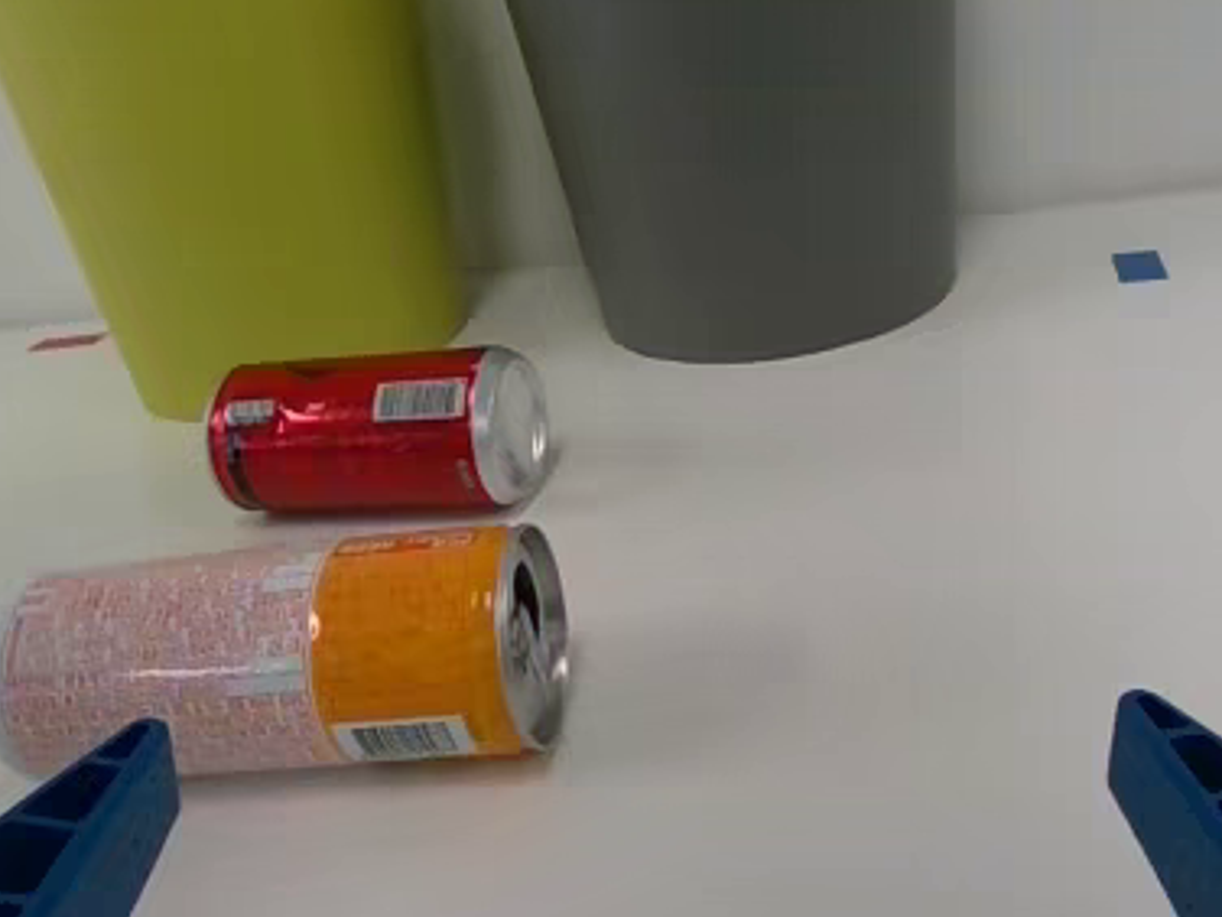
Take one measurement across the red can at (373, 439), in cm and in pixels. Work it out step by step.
Actual size ≈ 11.3 cm
Edge pixels: (210, 452), (547, 426)
Size in the image = √((547 − 210)² + (452 − 426)²) = 338 px
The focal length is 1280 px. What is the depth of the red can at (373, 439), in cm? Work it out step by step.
Distance = focal length × actual size / size in the image = 1280 × 11.3 / 338 = 42.8 cm
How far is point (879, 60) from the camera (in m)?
0.471
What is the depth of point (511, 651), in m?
0.280
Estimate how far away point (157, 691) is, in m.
0.286
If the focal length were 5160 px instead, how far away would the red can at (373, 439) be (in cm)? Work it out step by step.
Distance = focal length × actual size / size in the image = 5160 × 11.3 / 338 = 172.5 cm
